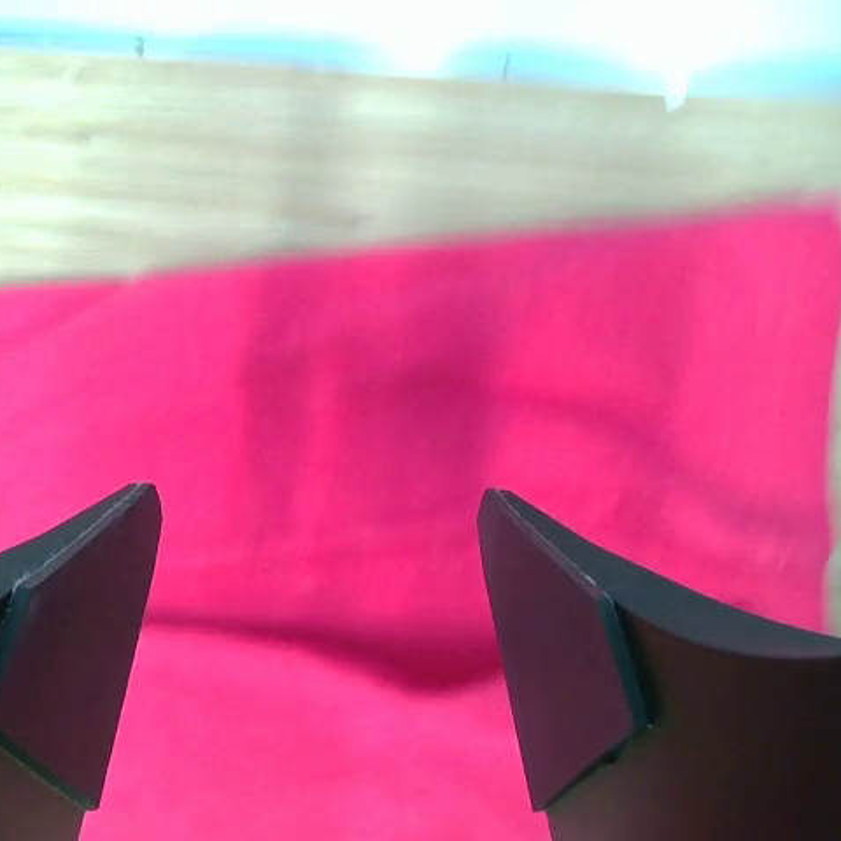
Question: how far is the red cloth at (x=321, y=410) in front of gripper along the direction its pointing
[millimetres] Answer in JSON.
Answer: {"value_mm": 60}

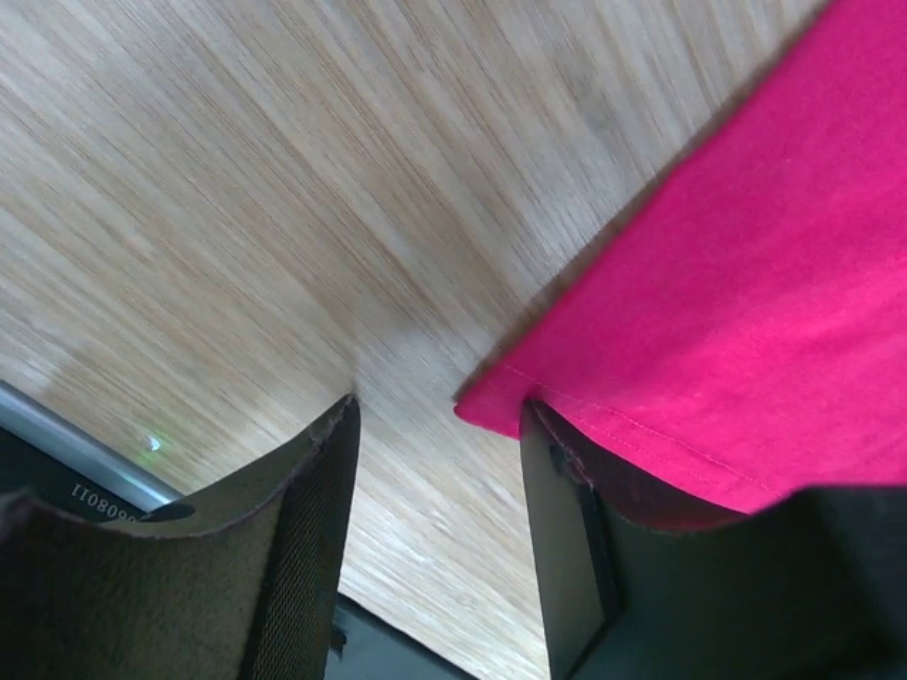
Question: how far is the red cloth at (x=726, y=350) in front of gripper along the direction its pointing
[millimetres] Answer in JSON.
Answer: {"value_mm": 10}

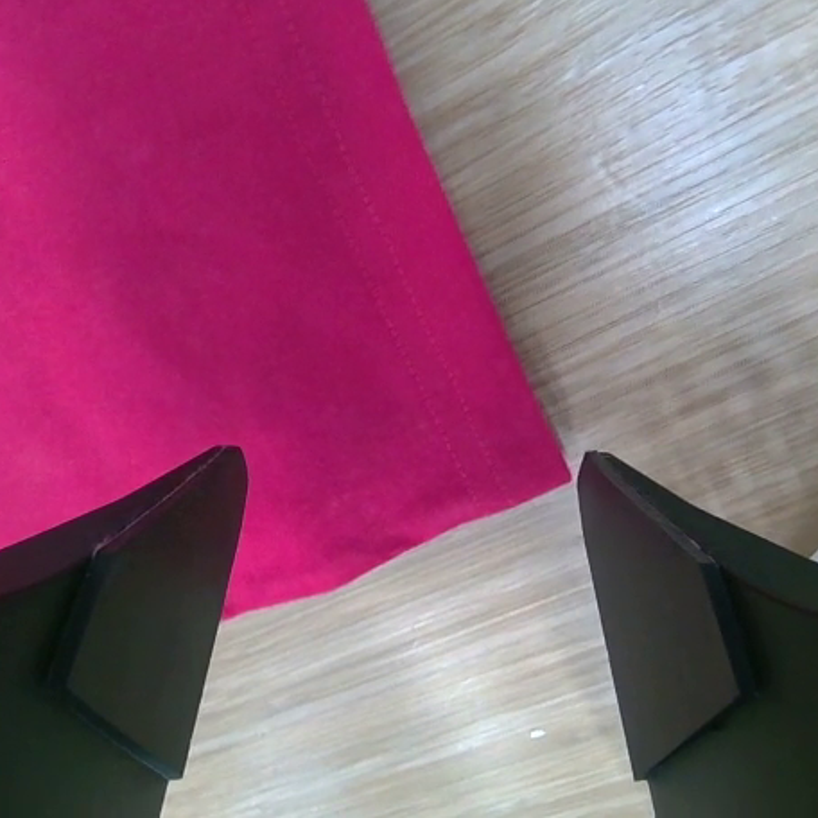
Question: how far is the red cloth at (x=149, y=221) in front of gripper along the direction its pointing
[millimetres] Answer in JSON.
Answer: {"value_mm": 35}

